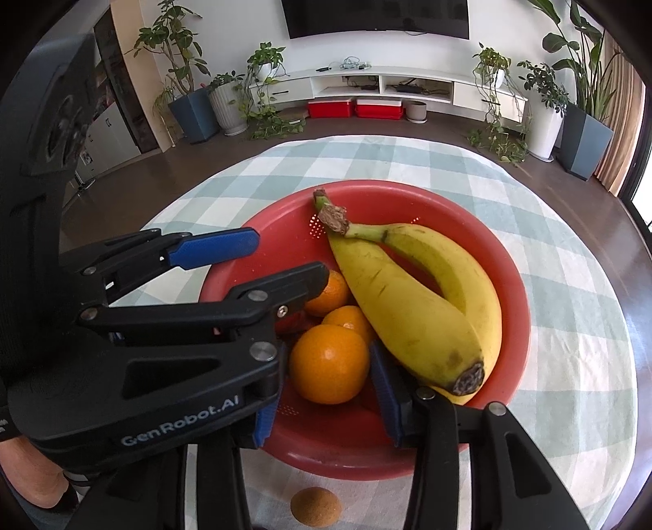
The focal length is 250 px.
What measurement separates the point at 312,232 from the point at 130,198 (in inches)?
93.70

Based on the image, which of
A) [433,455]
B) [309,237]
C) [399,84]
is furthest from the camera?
[399,84]

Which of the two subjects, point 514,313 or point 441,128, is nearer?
point 514,313

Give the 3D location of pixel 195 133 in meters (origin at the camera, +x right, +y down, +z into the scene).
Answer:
(-1.258, -1.438, 1.839)

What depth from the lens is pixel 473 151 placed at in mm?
1190

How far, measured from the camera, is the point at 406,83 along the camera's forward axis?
1365mm

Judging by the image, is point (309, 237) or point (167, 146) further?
point (167, 146)

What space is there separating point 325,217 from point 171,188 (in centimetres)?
186.4

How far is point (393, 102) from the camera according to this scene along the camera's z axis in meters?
1.430

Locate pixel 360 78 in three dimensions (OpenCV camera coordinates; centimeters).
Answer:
(26.8, -161.3, 147.0)

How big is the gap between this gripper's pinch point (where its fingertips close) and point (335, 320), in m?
0.019

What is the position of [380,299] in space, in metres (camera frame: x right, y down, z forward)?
(0.026, 0.008, 0.121)

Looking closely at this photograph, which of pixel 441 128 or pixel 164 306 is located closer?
pixel 164 306

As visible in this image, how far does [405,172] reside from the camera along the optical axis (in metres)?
0.286

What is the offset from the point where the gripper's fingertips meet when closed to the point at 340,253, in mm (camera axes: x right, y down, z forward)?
(9, -58, 50)

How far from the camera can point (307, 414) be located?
120 millimetres

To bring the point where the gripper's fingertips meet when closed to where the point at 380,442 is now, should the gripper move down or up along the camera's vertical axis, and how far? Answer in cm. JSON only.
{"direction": "down", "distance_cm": 3.1}

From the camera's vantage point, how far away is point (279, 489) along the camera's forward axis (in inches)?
4.59

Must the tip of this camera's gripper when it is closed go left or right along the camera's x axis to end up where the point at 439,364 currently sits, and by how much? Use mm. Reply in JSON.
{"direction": "right", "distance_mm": 33}

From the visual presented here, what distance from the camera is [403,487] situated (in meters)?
0.108

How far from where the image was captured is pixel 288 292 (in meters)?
0.102

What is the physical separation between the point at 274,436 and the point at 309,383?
2.8 cm

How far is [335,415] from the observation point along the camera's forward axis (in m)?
0.123

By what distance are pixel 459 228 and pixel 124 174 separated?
3703mm

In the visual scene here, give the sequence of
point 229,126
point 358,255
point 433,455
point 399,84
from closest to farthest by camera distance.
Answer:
point 433,455 → point 358,255 → point 399,84 → point 229,126

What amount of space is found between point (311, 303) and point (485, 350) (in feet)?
0.357

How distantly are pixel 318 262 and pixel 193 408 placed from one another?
91mm
